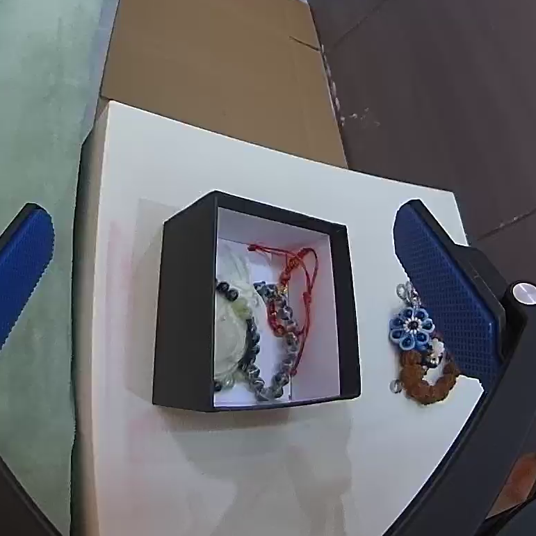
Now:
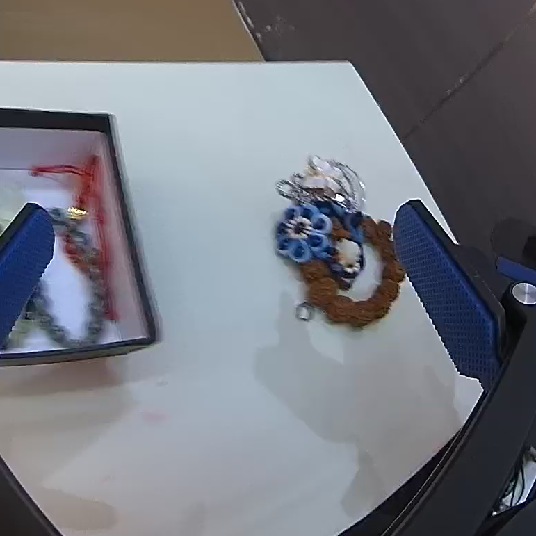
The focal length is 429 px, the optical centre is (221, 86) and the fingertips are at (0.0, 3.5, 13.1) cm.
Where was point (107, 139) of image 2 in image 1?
[332, 242]
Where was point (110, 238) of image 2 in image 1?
[314, 315]
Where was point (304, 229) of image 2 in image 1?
[416, 327]
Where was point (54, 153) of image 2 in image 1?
[278, 240]
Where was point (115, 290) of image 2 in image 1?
[304, 354]
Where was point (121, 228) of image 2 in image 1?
[333, 312]
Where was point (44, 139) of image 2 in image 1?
[286, 231]
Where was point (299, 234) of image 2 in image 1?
[411, 329]
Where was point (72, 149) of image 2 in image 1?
[295, 240]
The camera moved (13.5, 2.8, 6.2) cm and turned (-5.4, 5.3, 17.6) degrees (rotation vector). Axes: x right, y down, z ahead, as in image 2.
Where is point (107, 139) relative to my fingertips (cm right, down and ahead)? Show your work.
Same point in image 1: (332, 242)
Lens distortion: too large to triangulate
Depth ≈ 21.4 cm
Right of the camera ≈ -5.9 cm
Down from the camera ≈ 2.7 cm
Offset = (right, down, depth) − fingertips = (-5.9, 2.7, 21.4) − (0.0, 3.5, 13.1) = (-5.9, -0.8, 8.3) cm
Between the fingers? no
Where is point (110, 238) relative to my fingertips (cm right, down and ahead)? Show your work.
Same point in image 1: (314, 315)
Lens distortion: too large to triangulate
Depth ≈ 19.8 cm
Right of the camera ≈ -5.5 cm
Down from the camera ≈ 7.5 cm
Offset = (right, down, depth) − fingertips = (-5.5, 7.5, 19.8) − (0.0, 3.5, 13.1) = (-5.5, 4.0, 6.7) cm
Between the fingers? no
